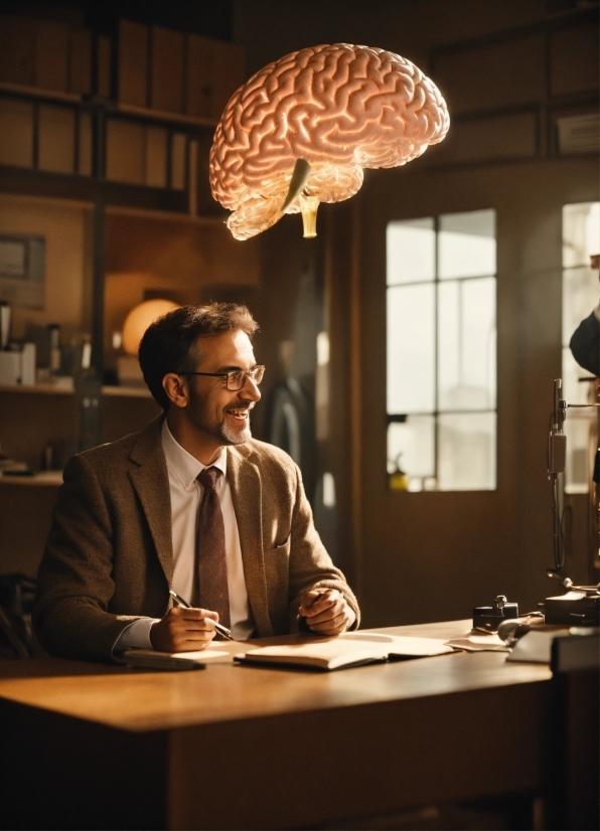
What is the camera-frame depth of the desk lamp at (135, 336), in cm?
459.4
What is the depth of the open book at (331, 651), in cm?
179.7
